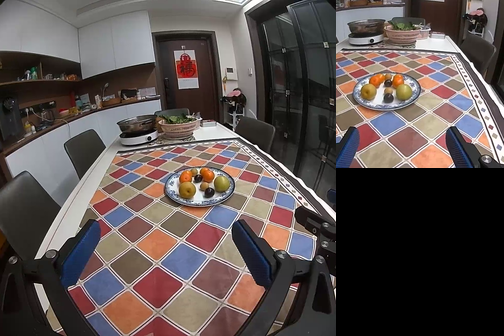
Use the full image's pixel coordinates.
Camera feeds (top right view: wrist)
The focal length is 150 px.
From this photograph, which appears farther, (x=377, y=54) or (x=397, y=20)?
(x=397, y=20)

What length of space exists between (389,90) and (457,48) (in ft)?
2.231

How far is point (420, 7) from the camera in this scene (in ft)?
7.361

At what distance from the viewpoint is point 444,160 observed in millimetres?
282

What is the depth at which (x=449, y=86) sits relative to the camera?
0.541 m

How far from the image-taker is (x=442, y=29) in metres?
2.445

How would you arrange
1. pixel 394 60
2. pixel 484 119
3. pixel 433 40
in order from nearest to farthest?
pixel 484 119
pixel 394 60
pixel 433 40

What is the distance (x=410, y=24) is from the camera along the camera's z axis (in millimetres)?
985

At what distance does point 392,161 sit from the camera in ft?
0.882

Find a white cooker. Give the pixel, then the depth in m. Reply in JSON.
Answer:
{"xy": [366, 38], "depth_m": 0.857}

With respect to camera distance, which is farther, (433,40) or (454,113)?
(433,40)

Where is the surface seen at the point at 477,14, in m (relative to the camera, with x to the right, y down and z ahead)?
(0.878, -1.014, 1.941)

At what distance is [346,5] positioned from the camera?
70.92 inches

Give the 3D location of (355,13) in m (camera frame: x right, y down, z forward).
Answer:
(-0.880, -1.012, 1.816)

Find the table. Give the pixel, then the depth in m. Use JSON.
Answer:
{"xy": [449, 43], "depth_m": 1.068}

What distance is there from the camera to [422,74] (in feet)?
1.954

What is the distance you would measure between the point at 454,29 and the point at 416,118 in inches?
93.65

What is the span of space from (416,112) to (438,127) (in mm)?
76

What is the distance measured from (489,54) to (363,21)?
0.875m
